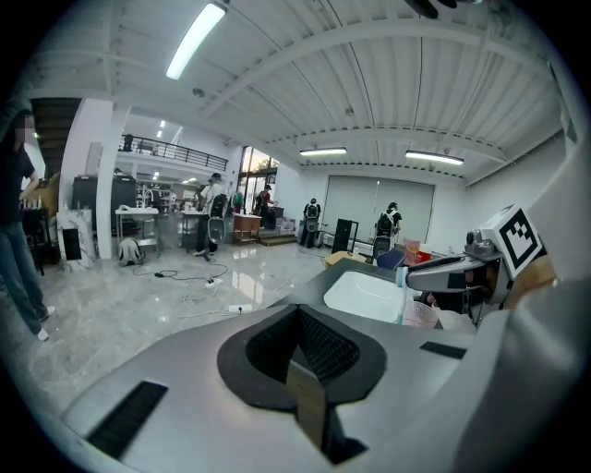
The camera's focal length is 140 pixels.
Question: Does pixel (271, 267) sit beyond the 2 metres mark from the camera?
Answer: yes

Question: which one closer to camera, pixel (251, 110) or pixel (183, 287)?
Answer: pixel (183, 287)

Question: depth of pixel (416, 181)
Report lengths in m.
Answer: 3.15 metres

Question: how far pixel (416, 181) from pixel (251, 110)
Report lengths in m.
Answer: 4.51 metres

